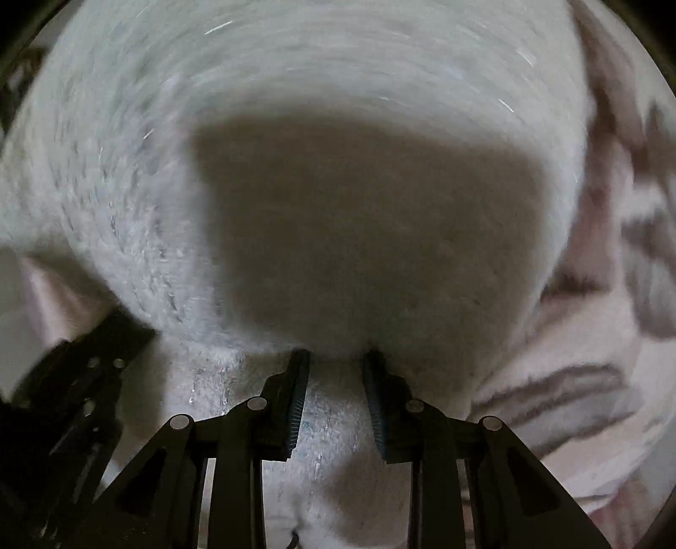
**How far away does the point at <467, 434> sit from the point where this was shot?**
6.4 centimetres

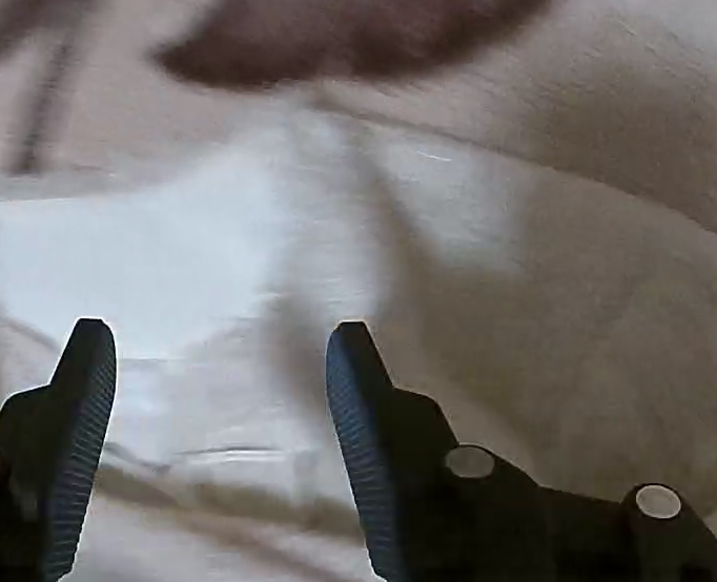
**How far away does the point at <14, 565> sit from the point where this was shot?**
6.4 centimetres

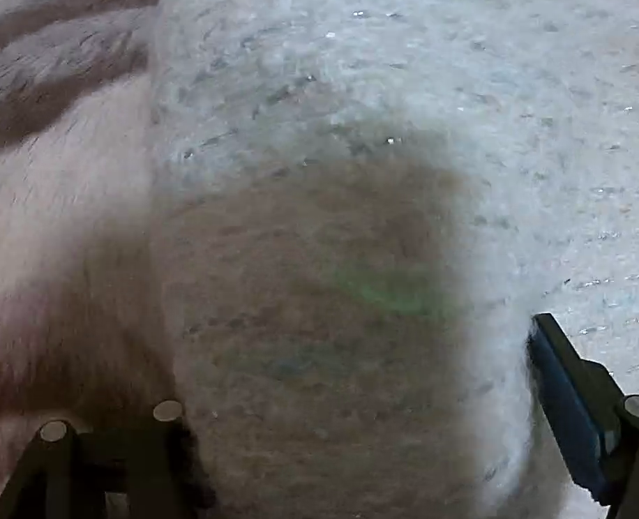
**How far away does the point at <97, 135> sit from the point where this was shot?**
15.3 centimetres

